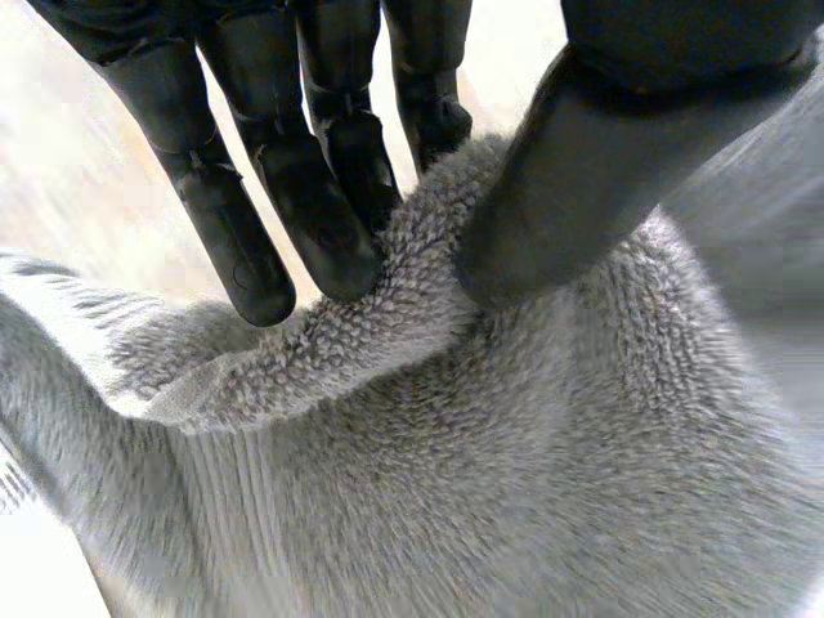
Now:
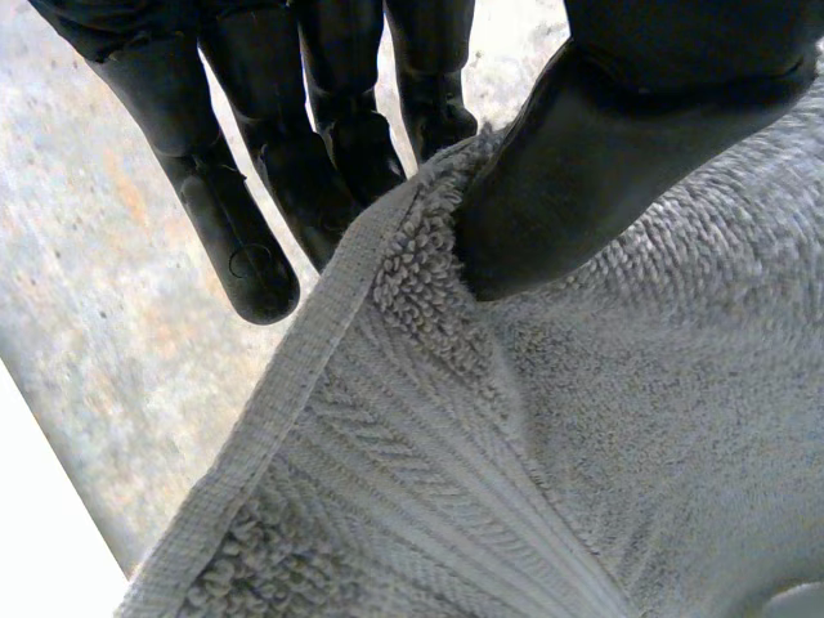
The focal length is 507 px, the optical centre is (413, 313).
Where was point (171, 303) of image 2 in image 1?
[174, 272]
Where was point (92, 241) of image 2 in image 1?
[95, 196]
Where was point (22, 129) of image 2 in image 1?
[33, 69]
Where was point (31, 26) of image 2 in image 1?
out of view
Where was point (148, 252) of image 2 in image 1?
[154, 213]
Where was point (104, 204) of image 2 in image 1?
[112, 156]
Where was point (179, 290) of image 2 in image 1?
[184, 258]
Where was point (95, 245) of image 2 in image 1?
[99, 201]
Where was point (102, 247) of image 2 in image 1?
[105, 204]
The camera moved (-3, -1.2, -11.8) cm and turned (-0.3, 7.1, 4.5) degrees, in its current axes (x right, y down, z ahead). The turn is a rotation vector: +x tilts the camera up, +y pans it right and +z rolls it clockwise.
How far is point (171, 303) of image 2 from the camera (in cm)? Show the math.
Same point in image 1: (174, 272)
Lens distortion: small
With the camera's turn undone = (174, 272) rotated by (0.3, -7.1, -4.5) degrees = (89, 289)
Shift in x = 89 - 171 = -82 px
Pixels from centre = 89 - 413 = -324 px
Depth = (focal length * move right - pixels from centre * move ahead) / shift = (507 * (-3) - (-324) * (-11.8)) / (-82) = (-1521 - 3823.2) / (-82) = -5344.2 / (-82) = 65.2 cm
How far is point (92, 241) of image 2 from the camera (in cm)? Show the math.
Same point in image 1: (95, 196)
Lens distortion: small
With the camera's turn undone = (95, 196) rotated by (0.3, -7.1, -4.5) degrees = (-10, 212)
Shift in x = -10 - 92 = -102 px
Pixels from centre = -10 - 413 = -423 px
Depth = (focal length * move right - pixels from centre * move ahead) / shift = (507 * (-3) - (-423) * (-11.8)) / (-102) = (-1521 - 4991.4) / (-102) = -6512.4 / (-102) = 63.8 cm
